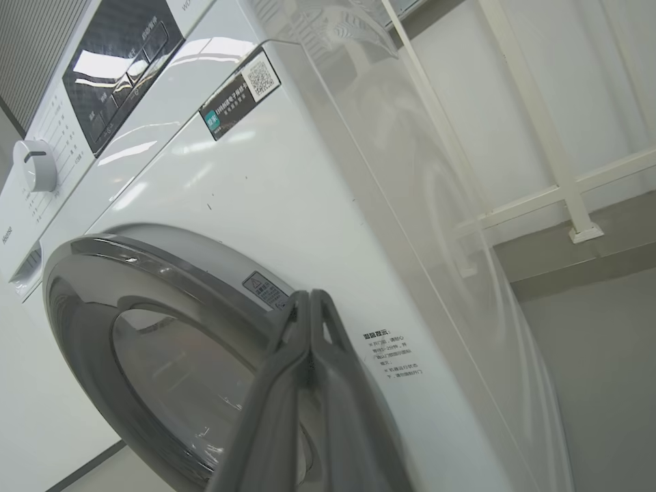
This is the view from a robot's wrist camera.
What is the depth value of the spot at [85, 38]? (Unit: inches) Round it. 10 inches
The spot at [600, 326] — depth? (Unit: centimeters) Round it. 74 centimeters
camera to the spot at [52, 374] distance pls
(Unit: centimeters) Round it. 124 centimeters
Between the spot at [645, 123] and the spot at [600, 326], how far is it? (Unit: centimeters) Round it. 49 centimeters
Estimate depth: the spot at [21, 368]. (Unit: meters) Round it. 1.20 meters
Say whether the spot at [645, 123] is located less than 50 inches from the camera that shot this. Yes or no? Yes
